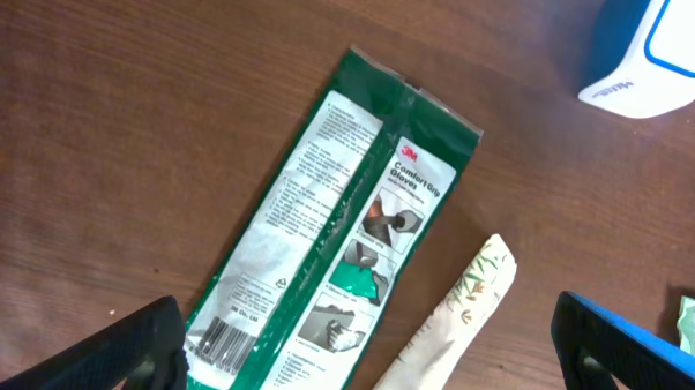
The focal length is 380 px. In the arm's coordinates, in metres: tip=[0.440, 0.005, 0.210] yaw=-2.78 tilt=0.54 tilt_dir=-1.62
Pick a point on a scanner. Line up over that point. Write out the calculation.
Scanner: at (664, 37)
Where the gripper would land: (308, 234)
Error right in the picture ≈ 0.283 m
Error up in the picture ≈ 0.163 m
Picture right, in the arm's axes = (cos(yaw), sin(yaw)) = (cos(-2.78), sin(-2.78)) = (-0.935, -0.354)
Picture up, in the arm's axes = (-sin(yaw), cos(yaw)) = (0.354, -0.935)
Move = error right · picture right + error up · picture up = 0.283 · (-0.935, -0.354) + 0.163 · (0.354, -0.935) = (-0.207, -0.253) m
New position = tip + move = (0.440, 0.005) + (-0.207, -0.253) = (0.233, -0.248) m
Distance to move = √((-0.207)² + (-0.253)²) = 0.327 m
Lined up to begin with (within 0.02 m)? 0.327 ≥ 0.02, so no
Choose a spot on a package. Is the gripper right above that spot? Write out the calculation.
Package: at (348, 218)
Where the gripper would land: (308, 234)
Error right in the picture ≈ 0.032 m
Error up in the picture ≈ 0.013 m
Picture right, in the arm's axes = (cos(yaw), sin(yaw)) = (cos(-2.78), sin(-2.78)) = (-0.935, -0.354)
Picture up, in the arm's axes = (-sin(yaw), cos(yaw)) = (0.354, -0.935)
Move = error right · picture right + error up · picture up = 0.032 · (-0.935, -0.354) + 0.013 · (0.354, -0.935) = (-0.025, -0.023) m
New position = tip + move = (0.440, 0.005) + (-0.025, -0.023) = (0.415, -0.018) m
Distance to move = √((-0.025)² + (-0.023)²) = 0.034 m
Lined up (within 0.02 m)? 0.034 ≥ 0.02, so no
